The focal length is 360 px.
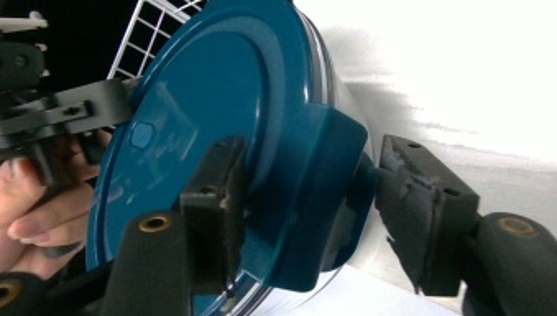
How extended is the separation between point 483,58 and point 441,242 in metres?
0.32

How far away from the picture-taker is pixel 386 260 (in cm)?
33.6

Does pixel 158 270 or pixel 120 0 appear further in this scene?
pixel 120 0

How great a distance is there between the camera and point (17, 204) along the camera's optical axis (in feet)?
0.75

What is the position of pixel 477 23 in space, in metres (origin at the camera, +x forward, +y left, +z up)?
(0.343, -0.194, 0.131)

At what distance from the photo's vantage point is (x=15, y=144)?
0.20 meters

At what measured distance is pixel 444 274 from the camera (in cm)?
7.6

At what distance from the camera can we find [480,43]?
1.102 feet

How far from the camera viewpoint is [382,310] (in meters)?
0.34

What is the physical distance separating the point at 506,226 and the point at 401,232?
24 millimetres

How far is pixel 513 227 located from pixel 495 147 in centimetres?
26.9

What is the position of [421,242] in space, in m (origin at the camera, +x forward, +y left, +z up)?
(0.077, -0.031, -0.018)

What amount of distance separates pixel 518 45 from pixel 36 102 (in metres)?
0.37

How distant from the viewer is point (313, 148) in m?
0.10

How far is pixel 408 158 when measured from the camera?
0.09 metres

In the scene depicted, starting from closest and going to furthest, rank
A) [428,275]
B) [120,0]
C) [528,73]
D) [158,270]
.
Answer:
[158,270] → [428,275] → [528,73] → [120,0]

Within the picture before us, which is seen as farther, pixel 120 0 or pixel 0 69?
pixel 120 0

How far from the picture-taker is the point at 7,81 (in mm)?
236

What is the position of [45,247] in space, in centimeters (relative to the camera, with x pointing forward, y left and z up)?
(26.0, 17.0, -6.5)

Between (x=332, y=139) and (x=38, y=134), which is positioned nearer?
(x=332, y=139)

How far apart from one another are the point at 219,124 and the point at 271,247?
0.07 meters

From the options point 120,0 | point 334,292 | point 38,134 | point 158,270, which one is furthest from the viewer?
point 120,0
